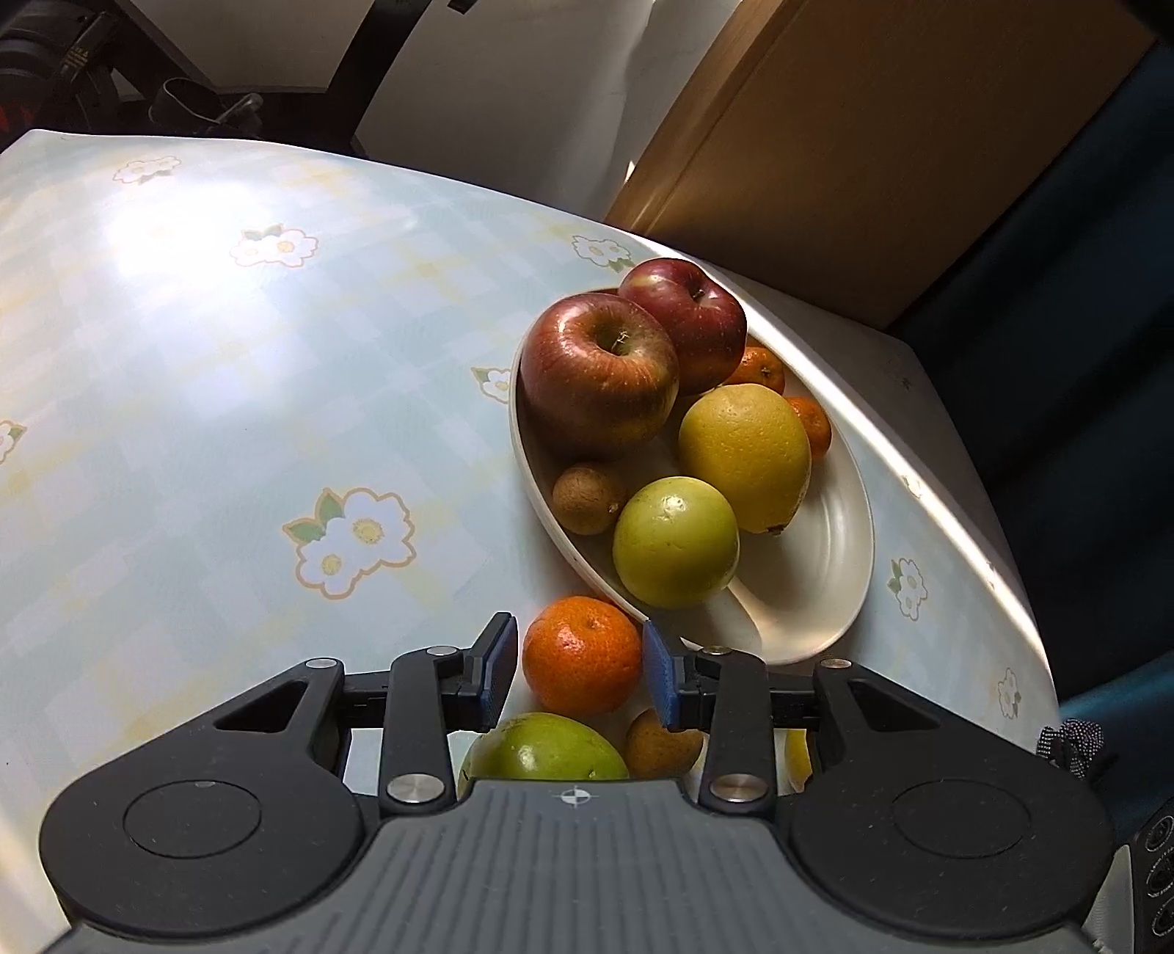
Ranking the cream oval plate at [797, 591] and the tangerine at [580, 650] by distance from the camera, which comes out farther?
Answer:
the cream oval plate
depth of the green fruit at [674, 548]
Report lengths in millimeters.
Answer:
about 177 mm
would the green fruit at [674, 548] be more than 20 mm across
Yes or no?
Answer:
yes
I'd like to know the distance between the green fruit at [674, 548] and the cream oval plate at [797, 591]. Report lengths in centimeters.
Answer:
about 10.1 cm
